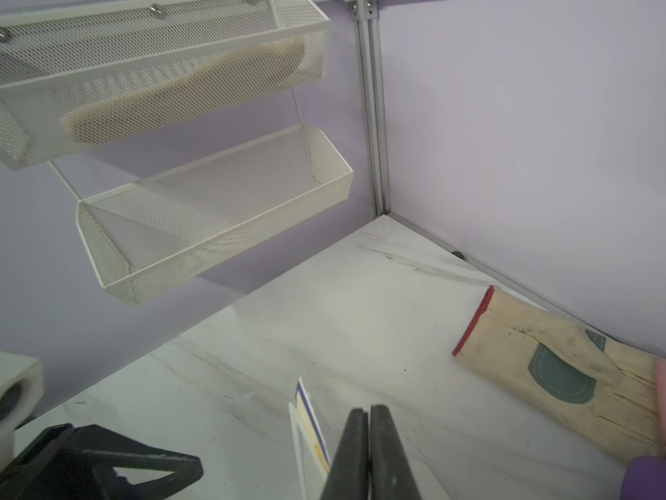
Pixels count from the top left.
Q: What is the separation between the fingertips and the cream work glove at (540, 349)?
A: 374mm
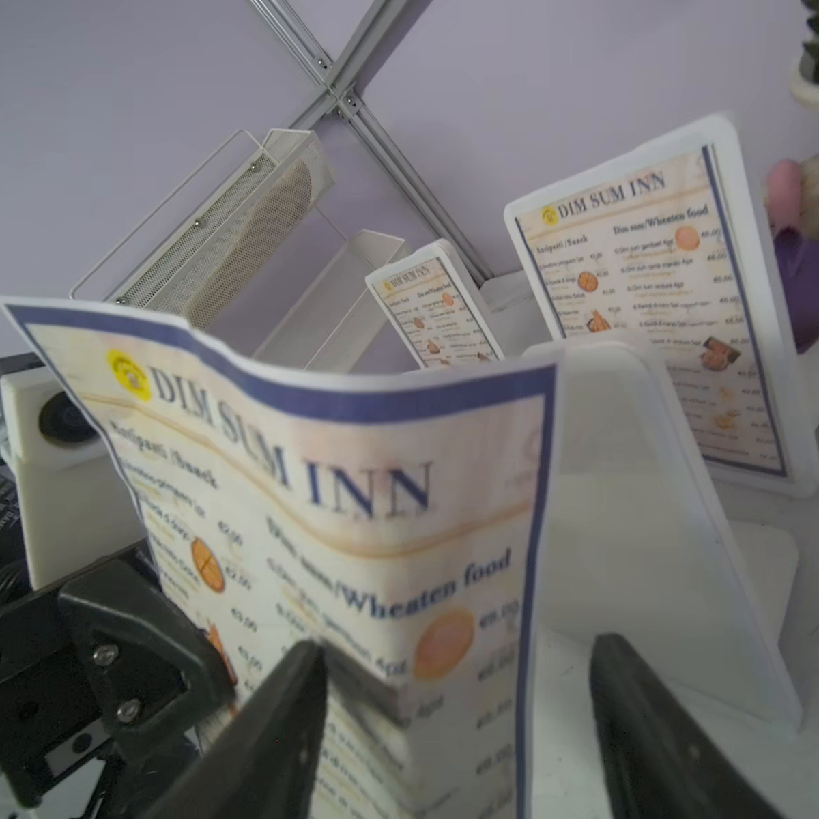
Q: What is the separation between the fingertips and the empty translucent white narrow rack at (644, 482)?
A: 120mm
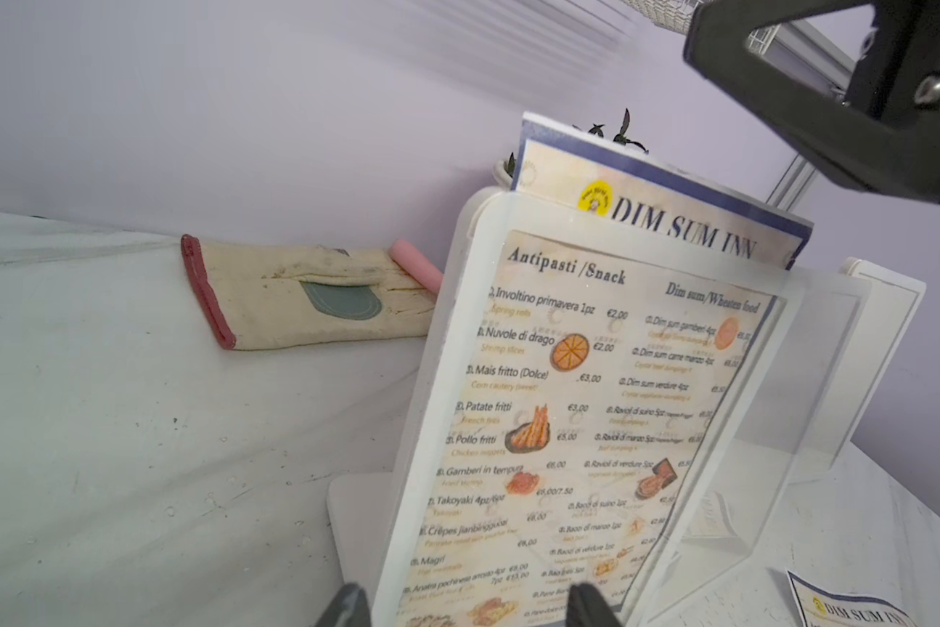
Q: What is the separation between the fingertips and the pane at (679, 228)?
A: 132mm
